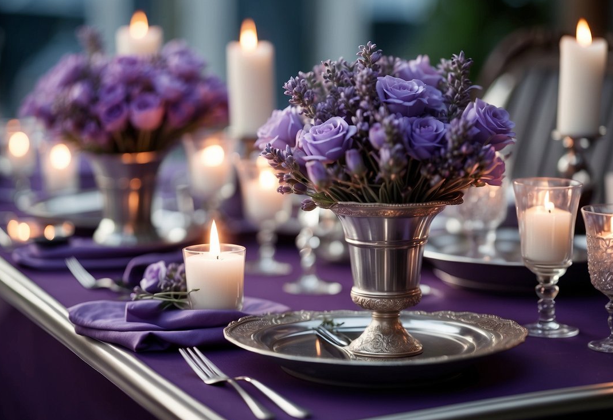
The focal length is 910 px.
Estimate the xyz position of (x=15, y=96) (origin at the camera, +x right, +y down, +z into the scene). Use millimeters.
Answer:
(-2085, -814, 6519)

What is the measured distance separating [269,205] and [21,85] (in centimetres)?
523

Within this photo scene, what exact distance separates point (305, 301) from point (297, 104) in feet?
1.41

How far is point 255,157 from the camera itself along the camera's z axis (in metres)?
1.86

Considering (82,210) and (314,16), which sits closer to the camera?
(82,210)

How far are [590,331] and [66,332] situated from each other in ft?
2.36

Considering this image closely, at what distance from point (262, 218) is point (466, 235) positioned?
377mm

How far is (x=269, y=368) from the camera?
1.07 m

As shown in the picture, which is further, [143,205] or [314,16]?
[314,16]

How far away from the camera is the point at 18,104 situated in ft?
21.3

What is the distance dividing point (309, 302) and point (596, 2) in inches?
146

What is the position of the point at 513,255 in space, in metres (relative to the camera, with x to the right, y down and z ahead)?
(0.35, 0.08, 1.51)

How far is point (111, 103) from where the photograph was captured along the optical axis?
1.69 m

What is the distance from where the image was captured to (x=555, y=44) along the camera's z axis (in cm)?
260

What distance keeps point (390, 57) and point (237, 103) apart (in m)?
0.70

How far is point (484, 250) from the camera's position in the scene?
5.10 ft

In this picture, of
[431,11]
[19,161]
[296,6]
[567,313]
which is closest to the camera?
[567,313]

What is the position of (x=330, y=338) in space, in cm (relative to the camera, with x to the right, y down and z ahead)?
(3, 16, 113)

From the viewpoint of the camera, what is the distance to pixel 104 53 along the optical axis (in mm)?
1911

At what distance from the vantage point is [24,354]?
2.02m

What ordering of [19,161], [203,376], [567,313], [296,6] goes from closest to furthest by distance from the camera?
1. [203,376]
2. [567,313]
3. [19,161]
4. [296,6]

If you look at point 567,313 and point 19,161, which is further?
point 19,161

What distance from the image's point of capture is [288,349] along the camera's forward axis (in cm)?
110
